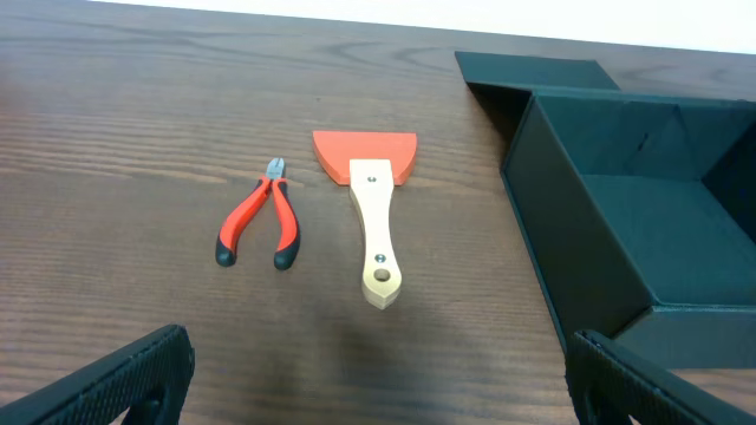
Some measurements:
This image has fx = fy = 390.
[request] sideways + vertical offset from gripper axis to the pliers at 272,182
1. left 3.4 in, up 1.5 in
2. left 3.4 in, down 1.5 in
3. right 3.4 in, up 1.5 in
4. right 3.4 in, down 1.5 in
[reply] 2
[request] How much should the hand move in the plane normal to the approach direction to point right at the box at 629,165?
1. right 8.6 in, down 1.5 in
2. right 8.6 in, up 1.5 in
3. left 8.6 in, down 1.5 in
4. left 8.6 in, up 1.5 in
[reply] 1
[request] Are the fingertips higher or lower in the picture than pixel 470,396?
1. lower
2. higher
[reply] 2
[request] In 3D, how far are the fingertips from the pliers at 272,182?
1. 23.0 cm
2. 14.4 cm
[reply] 1
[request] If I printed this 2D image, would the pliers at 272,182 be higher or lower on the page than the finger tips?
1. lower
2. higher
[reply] 2
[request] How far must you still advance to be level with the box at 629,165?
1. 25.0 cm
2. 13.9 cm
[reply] 1
